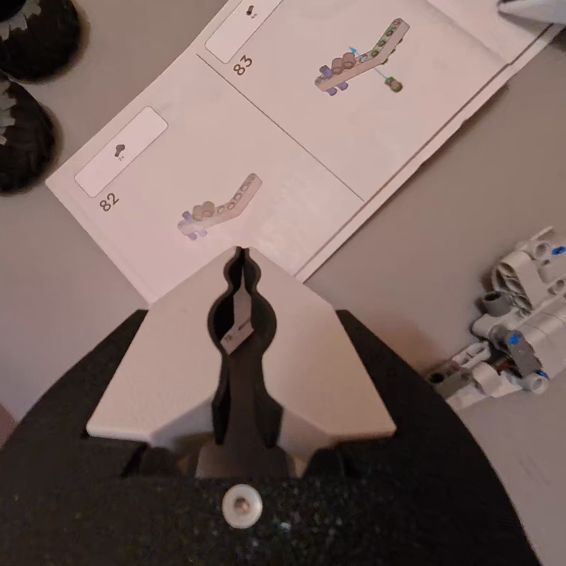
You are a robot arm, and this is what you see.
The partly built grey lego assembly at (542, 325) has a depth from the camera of 140 millimetres.
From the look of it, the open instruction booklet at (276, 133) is 159 millimetres from the camera.
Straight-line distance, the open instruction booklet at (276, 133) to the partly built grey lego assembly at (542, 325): 139 millimetres.
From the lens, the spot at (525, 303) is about 139 millimetres away.
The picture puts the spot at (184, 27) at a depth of 167 millimetres.
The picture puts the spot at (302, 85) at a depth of 161 millimetres.
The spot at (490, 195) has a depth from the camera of 161 millimetres.
